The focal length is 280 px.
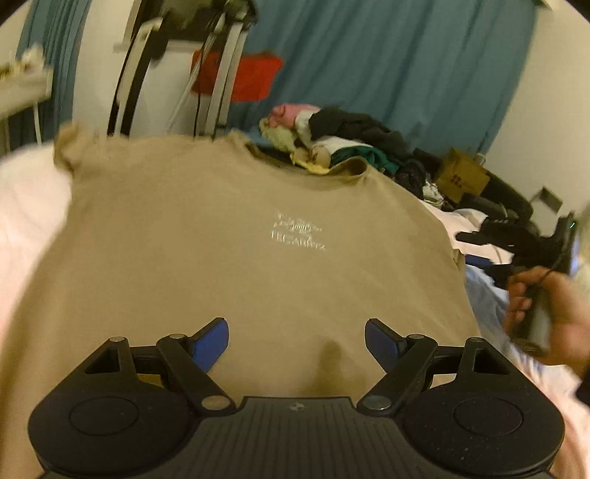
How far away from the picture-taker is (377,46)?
101.6cm

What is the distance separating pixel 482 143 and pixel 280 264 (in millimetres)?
1764

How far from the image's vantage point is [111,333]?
0.14 metres

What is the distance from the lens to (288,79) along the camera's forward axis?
1.12 metres

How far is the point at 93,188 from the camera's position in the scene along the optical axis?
0.23 meters

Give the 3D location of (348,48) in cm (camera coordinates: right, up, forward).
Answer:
(24.6, 100.6, 102.2)

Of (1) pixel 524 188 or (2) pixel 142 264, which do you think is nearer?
(2) pixel 142 264

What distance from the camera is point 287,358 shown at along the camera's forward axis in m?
0.17

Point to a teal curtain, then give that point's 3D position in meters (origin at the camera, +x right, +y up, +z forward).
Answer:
[387, 66], at (0.450, 0.951, 1.073)

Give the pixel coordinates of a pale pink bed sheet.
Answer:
(26, 206)

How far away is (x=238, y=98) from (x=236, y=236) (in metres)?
0.91

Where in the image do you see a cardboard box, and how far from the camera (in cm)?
(460, 177), 134.4 cm

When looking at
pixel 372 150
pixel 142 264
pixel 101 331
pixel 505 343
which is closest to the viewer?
pixel 101 331

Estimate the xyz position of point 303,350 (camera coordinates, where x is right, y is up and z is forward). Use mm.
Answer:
(4, -62, 174)

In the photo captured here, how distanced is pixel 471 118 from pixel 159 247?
174.0 centimetres

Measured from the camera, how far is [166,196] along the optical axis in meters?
0.26

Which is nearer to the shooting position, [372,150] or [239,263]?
[239,263]

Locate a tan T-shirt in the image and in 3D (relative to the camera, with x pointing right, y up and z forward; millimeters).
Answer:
[229,235], at (-61, 19, 239)

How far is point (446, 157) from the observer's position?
4.582ft

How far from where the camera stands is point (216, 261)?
0.21 m

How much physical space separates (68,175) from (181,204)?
16.3 cm

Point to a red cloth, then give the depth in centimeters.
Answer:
(250, 77), 85.4 centimeters
